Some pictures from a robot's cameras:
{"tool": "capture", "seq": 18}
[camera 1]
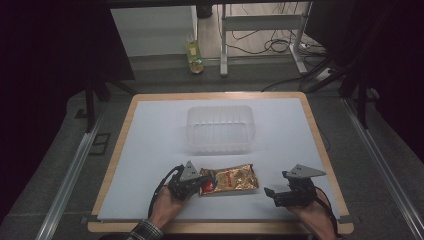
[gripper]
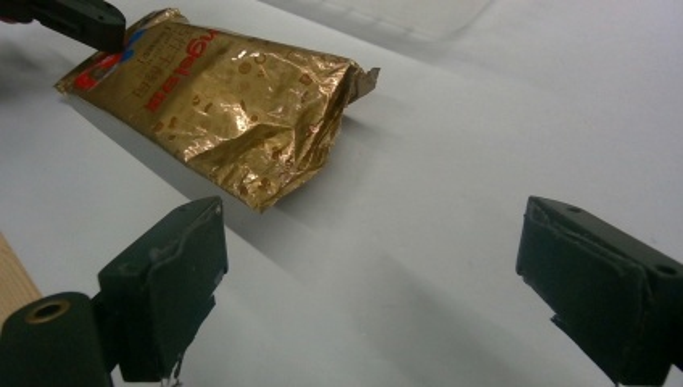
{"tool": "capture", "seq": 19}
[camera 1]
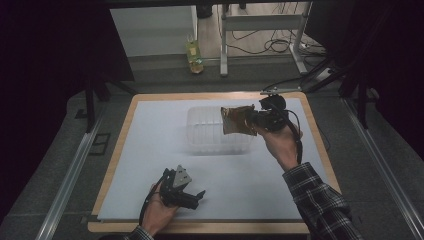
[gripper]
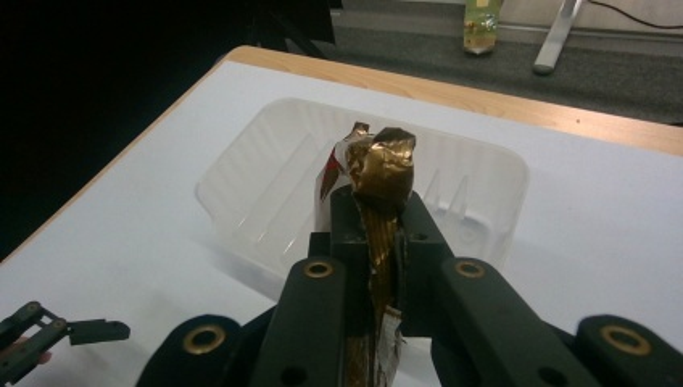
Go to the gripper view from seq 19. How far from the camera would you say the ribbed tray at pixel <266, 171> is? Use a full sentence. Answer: The ribbed tray at pixel <266, 171> is at a depth of 13.5 inches.
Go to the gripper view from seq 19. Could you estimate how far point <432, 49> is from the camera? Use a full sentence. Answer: The distance from the camera to point <432, 49> is 60.9 inches.
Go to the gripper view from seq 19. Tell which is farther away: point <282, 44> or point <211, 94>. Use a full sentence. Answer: Depth comparison of point <282, 44> and point <211, 94>: the farther is point <282, 44>.
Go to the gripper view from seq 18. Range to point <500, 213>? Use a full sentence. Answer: Seen from the camera, point <500, 213> lies at a depth of 6.2 inches.
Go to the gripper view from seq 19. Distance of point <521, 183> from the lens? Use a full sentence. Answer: The z-distance from the camera to point <521, 183> is 9.5 inches.
